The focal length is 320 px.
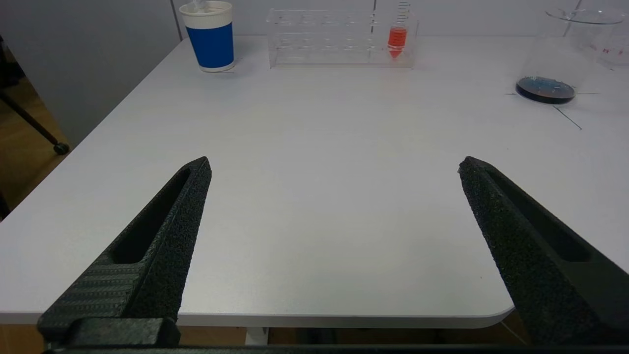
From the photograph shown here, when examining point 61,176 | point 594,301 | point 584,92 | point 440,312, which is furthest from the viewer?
point 584,92

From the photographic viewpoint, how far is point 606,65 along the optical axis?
51.6 cm

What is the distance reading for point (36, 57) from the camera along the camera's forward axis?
2.499 feet

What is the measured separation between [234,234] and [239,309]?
67 millimetres

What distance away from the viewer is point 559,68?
399 mm

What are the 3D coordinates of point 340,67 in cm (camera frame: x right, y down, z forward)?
(4.9, -18.1, 53.3)

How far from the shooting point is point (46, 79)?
0.801 meters

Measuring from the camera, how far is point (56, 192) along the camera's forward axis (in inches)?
12.05

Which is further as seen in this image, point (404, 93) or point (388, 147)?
point (404, 93)

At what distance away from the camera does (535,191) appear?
30.0 cm

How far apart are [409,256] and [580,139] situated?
28.1cm

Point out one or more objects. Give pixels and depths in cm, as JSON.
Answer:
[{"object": "orange tube", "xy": [397, 38], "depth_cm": 50.4}]

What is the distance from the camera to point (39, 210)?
0.946 ft

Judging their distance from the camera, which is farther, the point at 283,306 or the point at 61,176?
the point at 61,176

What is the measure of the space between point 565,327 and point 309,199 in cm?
23.5

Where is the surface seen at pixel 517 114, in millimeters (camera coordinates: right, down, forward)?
(268, -78, 409)

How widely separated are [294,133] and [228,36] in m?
0.237

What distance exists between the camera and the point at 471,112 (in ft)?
1.356
